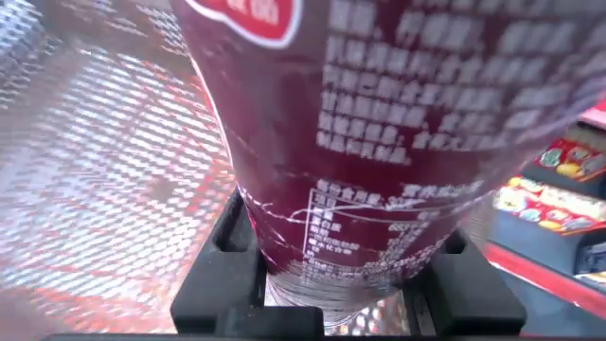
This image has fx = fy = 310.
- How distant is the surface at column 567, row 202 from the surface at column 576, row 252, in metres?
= 0.095
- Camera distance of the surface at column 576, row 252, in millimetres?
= 476
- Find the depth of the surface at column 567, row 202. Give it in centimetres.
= 44.4
